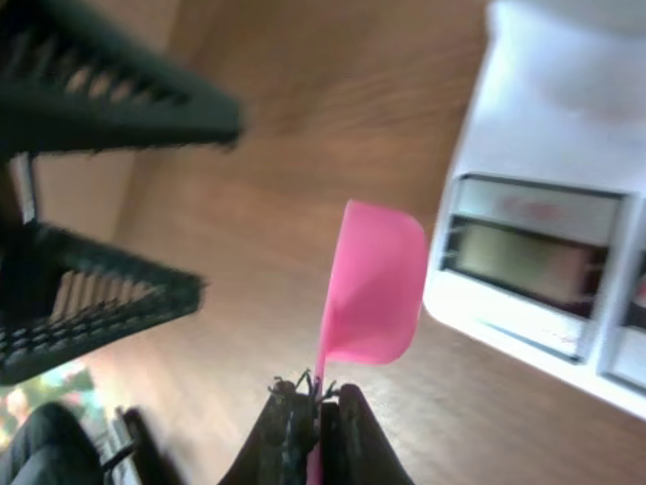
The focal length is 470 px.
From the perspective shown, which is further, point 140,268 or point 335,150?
point 335,150

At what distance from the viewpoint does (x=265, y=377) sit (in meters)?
0.323

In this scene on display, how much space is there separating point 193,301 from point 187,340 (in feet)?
0.895

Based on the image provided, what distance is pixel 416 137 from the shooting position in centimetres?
25.5

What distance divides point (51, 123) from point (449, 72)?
0.204 m

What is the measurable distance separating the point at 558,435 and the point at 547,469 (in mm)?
13

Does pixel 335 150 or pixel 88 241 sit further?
pixel 335 150

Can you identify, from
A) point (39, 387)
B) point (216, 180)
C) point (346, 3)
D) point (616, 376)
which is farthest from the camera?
point (39, 387)

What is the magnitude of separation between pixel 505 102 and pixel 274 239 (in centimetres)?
21.3

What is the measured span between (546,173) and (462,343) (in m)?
0.081

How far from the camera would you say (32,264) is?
0.603 ft

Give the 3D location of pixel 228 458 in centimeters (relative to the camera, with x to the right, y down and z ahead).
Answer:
(-6.9, 15.7, 34.1)

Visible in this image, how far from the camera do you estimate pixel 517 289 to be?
0.169 m

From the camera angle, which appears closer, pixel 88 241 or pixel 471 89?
pixel 88 241

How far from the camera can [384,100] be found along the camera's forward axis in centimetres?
28.5

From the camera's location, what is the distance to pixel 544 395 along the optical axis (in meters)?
0.170

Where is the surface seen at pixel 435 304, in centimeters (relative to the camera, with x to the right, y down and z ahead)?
(4.8, 2.7, 20.1)

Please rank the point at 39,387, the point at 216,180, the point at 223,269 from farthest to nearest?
the point at 39,387 → the point at 216,180 → the point at 223,269

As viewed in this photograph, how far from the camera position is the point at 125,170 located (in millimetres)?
824

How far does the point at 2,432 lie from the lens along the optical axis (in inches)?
86.24

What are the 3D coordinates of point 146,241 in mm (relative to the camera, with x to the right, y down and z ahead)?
(-243, -2, 642)

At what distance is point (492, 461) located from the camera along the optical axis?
0.594 ft

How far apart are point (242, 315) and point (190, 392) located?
0.338ft
